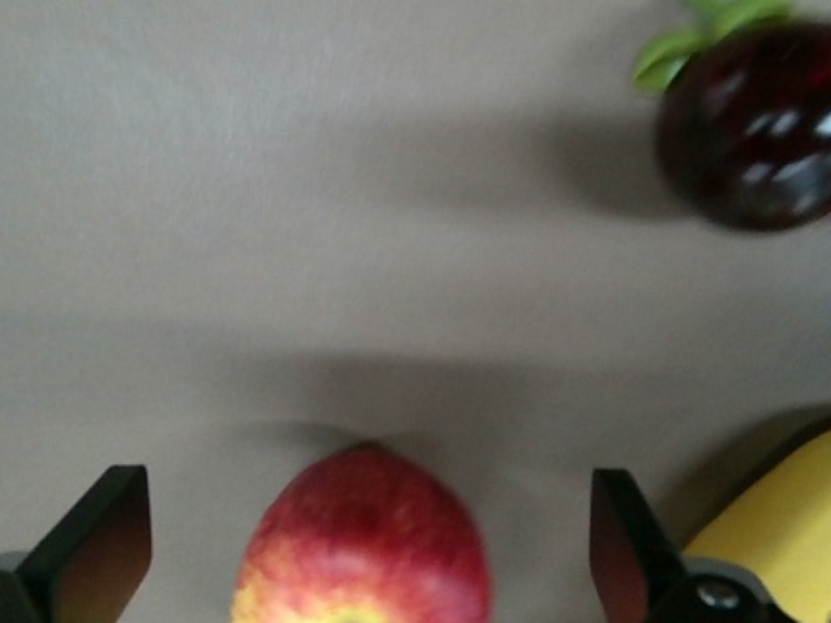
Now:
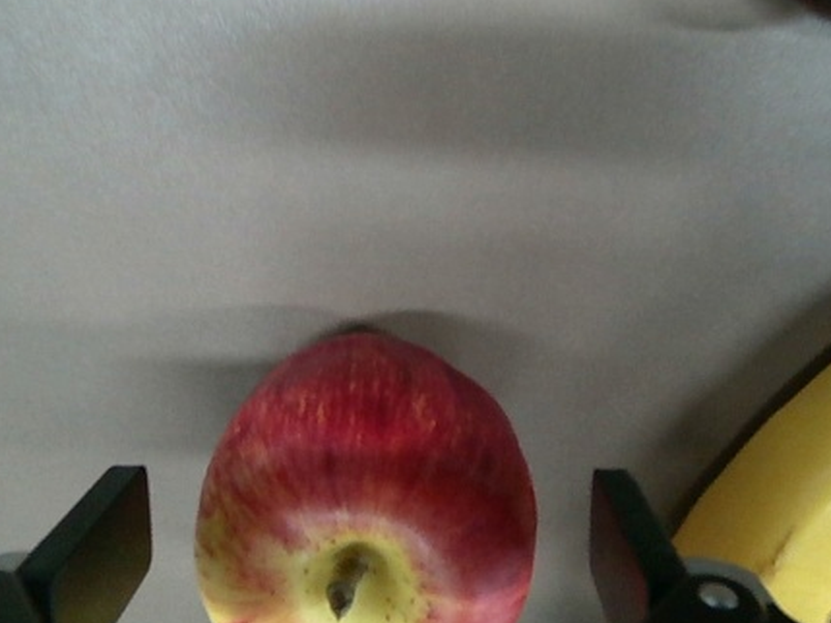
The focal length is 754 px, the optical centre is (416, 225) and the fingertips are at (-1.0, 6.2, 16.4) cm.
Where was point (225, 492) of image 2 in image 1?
[257, 571]
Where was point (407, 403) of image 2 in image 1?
[392, 510]
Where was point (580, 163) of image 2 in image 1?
[542, 319]
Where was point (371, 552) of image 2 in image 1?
out of view
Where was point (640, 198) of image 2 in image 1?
[590, 348]
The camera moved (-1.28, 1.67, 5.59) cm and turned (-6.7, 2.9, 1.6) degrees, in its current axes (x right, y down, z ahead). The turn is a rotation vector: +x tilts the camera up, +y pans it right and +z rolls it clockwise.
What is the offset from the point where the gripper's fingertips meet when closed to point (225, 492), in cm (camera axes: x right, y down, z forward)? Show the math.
Same point in image 1: (257, 571)
Lens distortion: small, but the parallax is too slight for a reliable depth
Depth by eye ~ 14.5 cm
Right of the camera = (x - centre x) * depth / focal length = (225 - 416) * 14.5 / 754 = -3.7 cm
Down from the camera = (y - centre y) * depth / focal length = (492 - 225) * 14.5 / 754 = 5.1 cm
From the fingertips = (right, down, depth) - fingertips = (-3.7, 5.1, 14.5) - (-1.0, 6.2, 16.4) = (-2.7, -1.1, -1.9) cm
Would closing now pinch that exact spot? maybe
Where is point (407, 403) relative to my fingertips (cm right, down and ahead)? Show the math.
Same point in image 1: (392, 510)
Lens distortion: small
Corrected for the turn = (392, 510) rotated by (6.7, -2.9, -1.6) degrees = (362, 415)
Parallax in x = 362 - 407 = -45 px
Pixels from centre = 362 - 416 = -54 px
Depth = (focal length * move right - pixels from centre * move ahead) / parallax = (754 * (-1.28) - (-54) * 5.59) / (-45) = (-965.12 - (-301.86)) / (-45) = -663.26 / (-45) = 14.7 cm
Right of the camera = (x - centre x) * depth / focal length = (407 - 416) * 14.7 / 754 = -0.2 cm
Down from the camera = (y - centre y) * depth / focal length = (403 - 225) * 14.7 / 754 = 3.5 cm
From the fingertips = (right, down, depth) - fingertips = (-0.2, 3.5, 14.7) - (-1.0, 6.2, 16.4) = (0.8, -2.7, -1.7) cm
Would closing now pinch that exact spot? no
